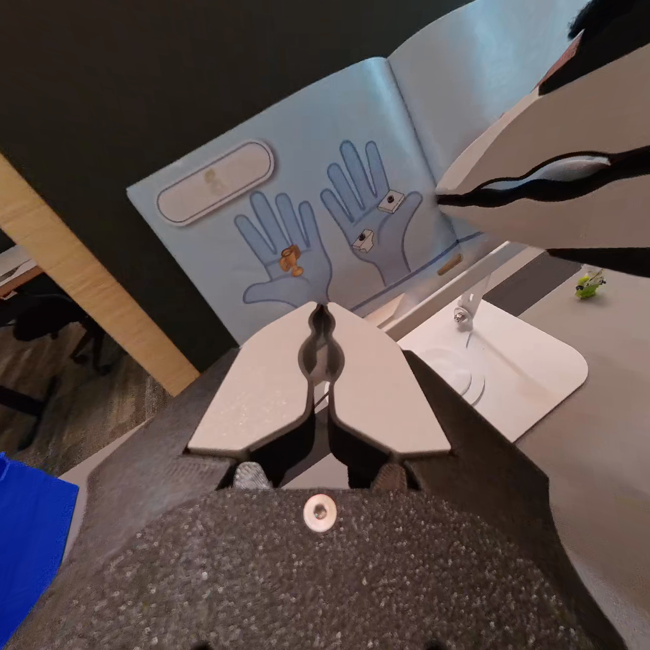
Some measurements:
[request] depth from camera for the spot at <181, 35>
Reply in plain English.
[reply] From where the picture was taken, the spot at <181, 35> is about 10 centimeters away.
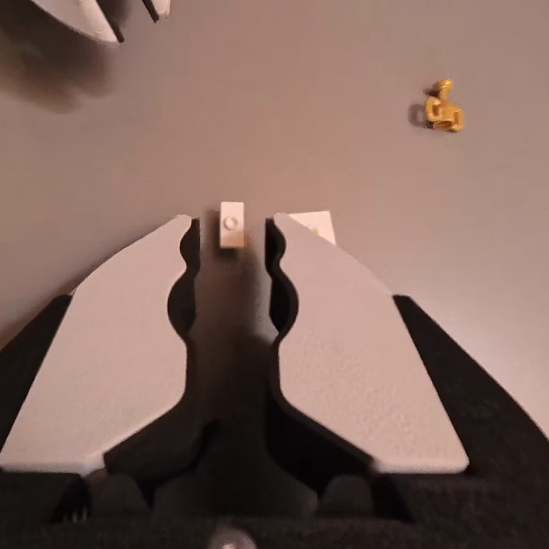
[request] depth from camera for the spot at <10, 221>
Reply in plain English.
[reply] From where the picture was taken, the spot at <10, 221> is about 14 centimeters away.
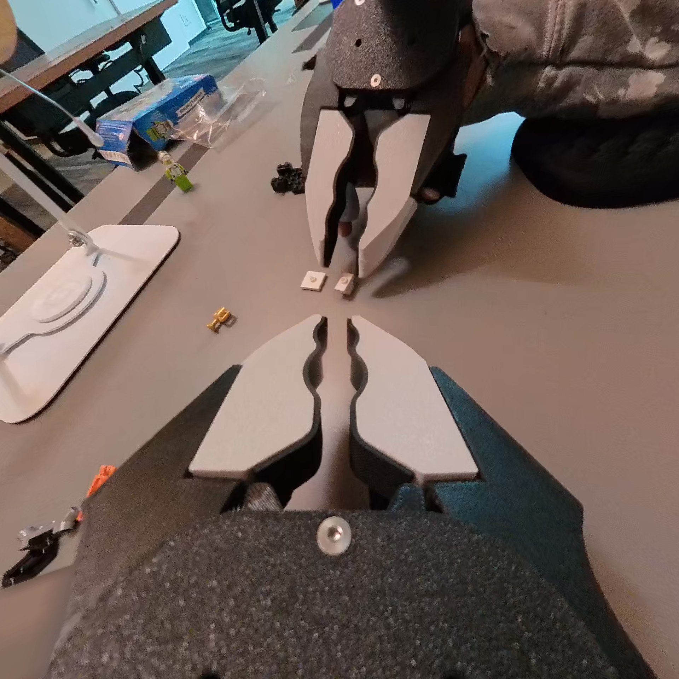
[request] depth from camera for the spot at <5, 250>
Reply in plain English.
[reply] From where the picture was taken, the spot at <5, 250> is about 213 centimeters away.
